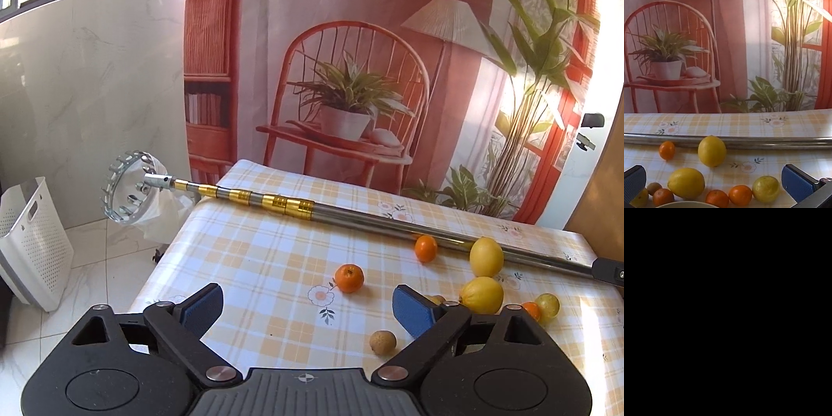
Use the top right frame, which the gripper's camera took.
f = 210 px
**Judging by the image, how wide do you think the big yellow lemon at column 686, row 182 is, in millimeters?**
62

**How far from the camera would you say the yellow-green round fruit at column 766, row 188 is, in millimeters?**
312

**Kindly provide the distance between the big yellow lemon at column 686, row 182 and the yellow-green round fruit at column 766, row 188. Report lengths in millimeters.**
129

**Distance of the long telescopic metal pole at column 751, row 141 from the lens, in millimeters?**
429

